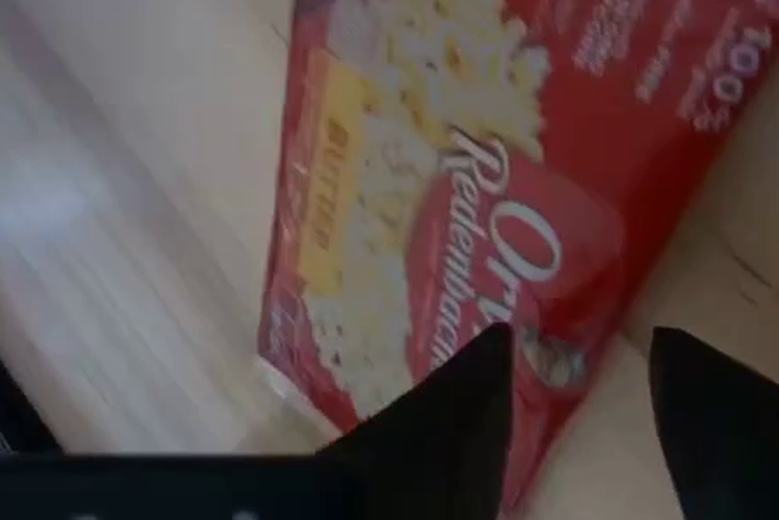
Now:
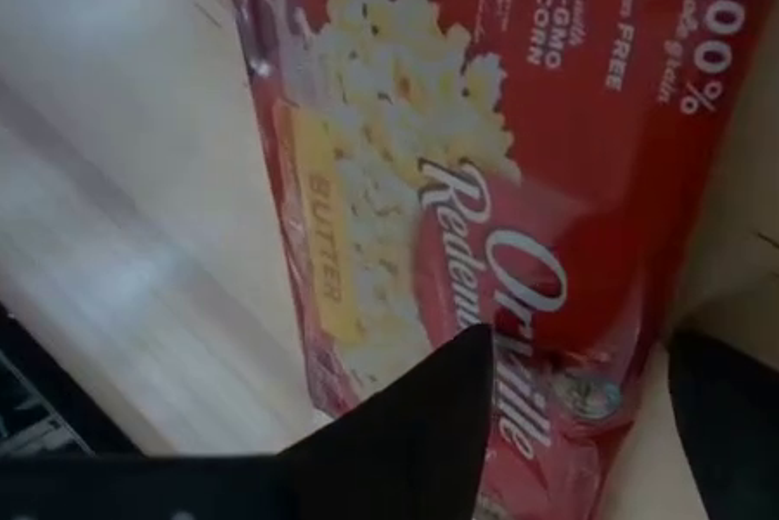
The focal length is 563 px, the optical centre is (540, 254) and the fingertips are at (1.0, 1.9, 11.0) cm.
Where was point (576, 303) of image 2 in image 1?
[564, 279]
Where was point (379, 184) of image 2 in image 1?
[402, 143]
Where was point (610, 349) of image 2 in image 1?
[584, 325]
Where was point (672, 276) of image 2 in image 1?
[651, 268]
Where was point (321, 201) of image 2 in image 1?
[334, 150]
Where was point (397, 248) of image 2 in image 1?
[401, 205]
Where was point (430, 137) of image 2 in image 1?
[465, 109]
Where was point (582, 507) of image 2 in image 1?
[521, 467]
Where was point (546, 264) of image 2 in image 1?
[545, 239]
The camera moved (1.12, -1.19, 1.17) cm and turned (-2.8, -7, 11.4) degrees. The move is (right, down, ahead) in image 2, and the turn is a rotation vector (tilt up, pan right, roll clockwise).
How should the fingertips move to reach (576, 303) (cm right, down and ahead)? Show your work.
Match in image 1: (564, 279)
Lens distortion: small
Corrected for the turn = (564, 279) rotated by (2.8, 7, -11.4) degrees = (635, 240)
Parallax in y = 240 − 303 = -63 px
Pixels from centre = 240 − 254 = -14 px
Depth = (focal length × move down − pixels from centre × move ahead) / parallax = (563 × (-1.19) − (-14) × 1.17) / (-63) = (-669.97 − (-16.38)) / (-63) = -653.59 / (-63) = 10.4 cm
Right of the camera = (x − centre x) × depth / focal length = (576 − 540) × 10.4 / 563 = 0.7 cm
Down from the camera = (y − centre y) × depth / focal length = (303 − 254) × 10.4 / 563 = 0.9 cm
From the fingertips = (right, down, depth) − fingertips = (0.7, 0.9, 10.4) − (1.0, 1.9, 11.0) = (-0.3, -1.0, -0.6) cm
Between the fingers? maybe
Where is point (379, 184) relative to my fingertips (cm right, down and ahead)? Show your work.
Match in image 1: (402, 143)
Lens distortion: small
Corrected for the turn = (402, 143) rotated by (2.8, 7, -11.4) degrees = (450, 140)
Parallax in x = 450 − 379 = 71 px
Pixels from centre = 450 − 540 = -90 px
Depth = (focal length × move right − pixels from centre × move ahead) / parallax = (563 × 1.12 − (-90) × 1.17) / 71 = (630.56 − (-105.3)) / 71 = 735.86 / 71 = 10.4 cm
Right of the camera = (x − centre x) × depth / focal length = (379 − 540) × 10.4 / 563 = -3.0 cm
Down from the camera = (y − centre y) × depth / focal length = (184 − 254) × 10.4 / 563 = -1.3 cm
From the fingertips = (right, down, depth) − fingertips = (-3.0, -1.3, 10.4) − (1.0, 1.9, 11.0) = (-4.0, -3.2, -0.6) cm
Between the fingers? no
